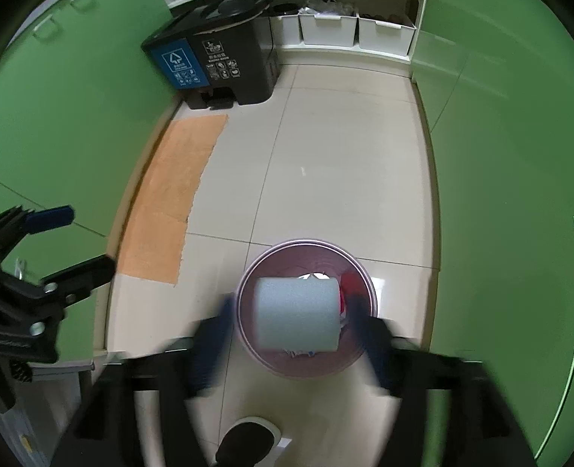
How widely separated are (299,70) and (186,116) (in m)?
0.493

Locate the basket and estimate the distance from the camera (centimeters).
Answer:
(328, 364), 31.5 centimeters

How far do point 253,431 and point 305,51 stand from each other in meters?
1.246

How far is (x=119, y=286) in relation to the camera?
598 millimetres

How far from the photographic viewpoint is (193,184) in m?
0.661

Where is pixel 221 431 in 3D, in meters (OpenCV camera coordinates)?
(-0.182, 0.529, 0.433)

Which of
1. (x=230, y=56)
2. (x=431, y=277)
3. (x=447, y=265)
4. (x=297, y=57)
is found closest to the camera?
(x=447, y=265)

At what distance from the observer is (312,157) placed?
2.062 feet

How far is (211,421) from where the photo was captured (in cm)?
44.5

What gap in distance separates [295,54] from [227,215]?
0.729 meters

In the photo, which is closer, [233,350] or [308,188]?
[233,350]

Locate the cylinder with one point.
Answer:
(296, 312)

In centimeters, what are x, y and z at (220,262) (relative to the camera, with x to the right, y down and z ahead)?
(-17.3, 7.3, 57.5)

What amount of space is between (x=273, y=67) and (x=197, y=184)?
0.512 meters

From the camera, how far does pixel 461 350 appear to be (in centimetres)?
27.0

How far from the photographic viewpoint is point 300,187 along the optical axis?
60.4 cm

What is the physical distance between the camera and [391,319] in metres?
0.473

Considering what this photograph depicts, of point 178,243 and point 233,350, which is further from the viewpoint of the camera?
point 178,243

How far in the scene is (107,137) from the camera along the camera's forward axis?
0.503 m
